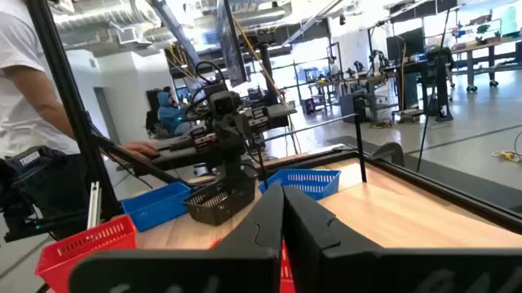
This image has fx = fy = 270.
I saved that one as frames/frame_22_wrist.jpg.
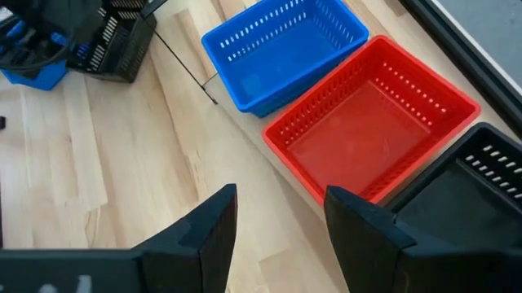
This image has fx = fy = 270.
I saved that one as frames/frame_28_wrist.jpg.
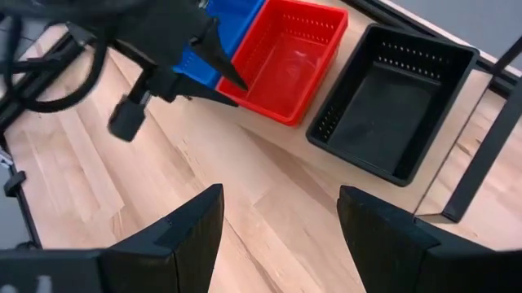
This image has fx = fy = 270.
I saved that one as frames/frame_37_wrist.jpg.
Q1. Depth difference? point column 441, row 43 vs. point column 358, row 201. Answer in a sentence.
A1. Relative to point column 358, row 201, point column 441, row 43 is further back by 0.19 meters.

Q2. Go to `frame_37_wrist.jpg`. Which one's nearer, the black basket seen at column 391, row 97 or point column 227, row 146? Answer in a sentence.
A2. Between the black basket seen at column 391, row 97 and point column 227, row 146, the one that comes first in depth is the black basket seen at column 391, row 97.

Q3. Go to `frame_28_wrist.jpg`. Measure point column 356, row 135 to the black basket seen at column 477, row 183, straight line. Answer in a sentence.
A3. Taking depth into account, point column 356, row 135 and the black basket seen at column 477, row 183 are 0.12 meters apart.

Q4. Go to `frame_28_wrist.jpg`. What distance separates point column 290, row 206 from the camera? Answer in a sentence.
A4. The distance between the lens and point column 290, row 206 is 0.35 meters.

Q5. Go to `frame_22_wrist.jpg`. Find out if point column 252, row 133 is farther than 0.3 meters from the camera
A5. yep

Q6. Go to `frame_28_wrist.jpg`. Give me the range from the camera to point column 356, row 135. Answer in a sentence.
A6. The distance between the lens and point column 356, row 135 is 0.30 meters.

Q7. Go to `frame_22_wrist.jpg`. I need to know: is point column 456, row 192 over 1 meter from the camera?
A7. nope

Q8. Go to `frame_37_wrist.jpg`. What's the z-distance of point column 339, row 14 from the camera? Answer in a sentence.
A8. Along the camera's viewing axis, point column 339, row 14 is 0.33 meters out.

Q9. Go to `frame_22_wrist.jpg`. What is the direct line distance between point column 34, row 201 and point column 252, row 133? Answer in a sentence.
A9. The vector from point column 34, row 201 to point column 252, row 133 has a length of 0.64 meters.

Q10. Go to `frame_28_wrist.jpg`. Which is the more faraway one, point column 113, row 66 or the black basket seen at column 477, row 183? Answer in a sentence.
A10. Between point column 113, row 66 and the black basket seen at column 477, row 183, the one lying at greater depth is point column 113, row 66.

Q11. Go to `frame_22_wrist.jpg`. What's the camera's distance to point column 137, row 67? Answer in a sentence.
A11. The image puts point column 137, row 67 at a depth of 4.57 meters.

